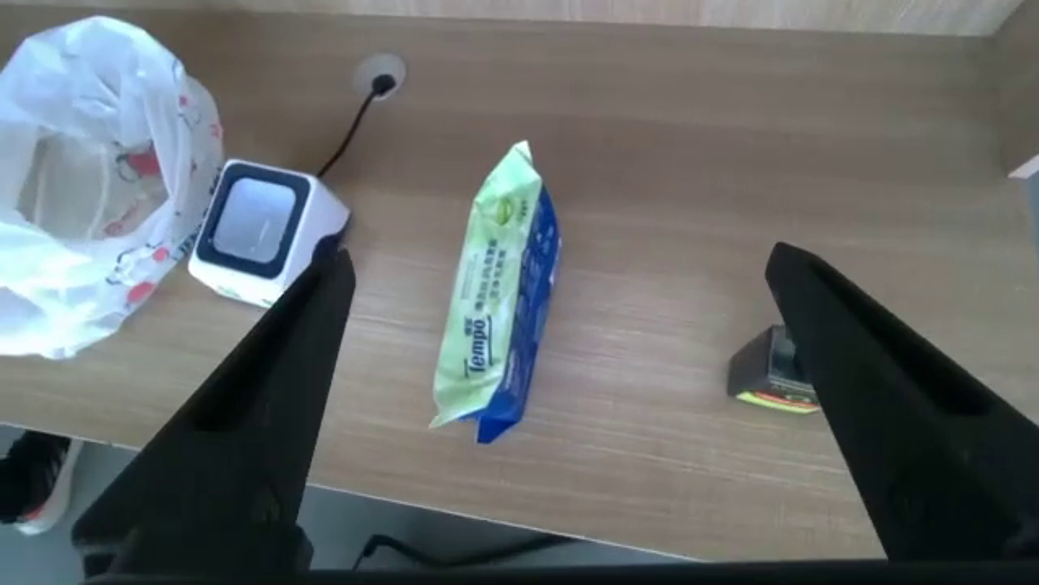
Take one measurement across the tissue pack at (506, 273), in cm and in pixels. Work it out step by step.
True size ~ 18.5 cm
Edges: (474, 419), (532, 158)
Size in the image = sqrt((532 - 474)**2 + (419 - 158)**2) = 267 px
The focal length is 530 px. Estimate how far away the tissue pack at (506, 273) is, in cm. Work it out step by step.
Depth = focal length * true size / size in the image = 530 * 18.5 / 267 = 36.7 cm
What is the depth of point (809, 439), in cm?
39.8
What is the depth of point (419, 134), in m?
0.523
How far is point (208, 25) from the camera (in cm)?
60.9
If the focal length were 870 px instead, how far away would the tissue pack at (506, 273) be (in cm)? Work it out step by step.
Depth = focal length * true size / size in the image = 870 * 18.5 / 267 = 60.3 cm
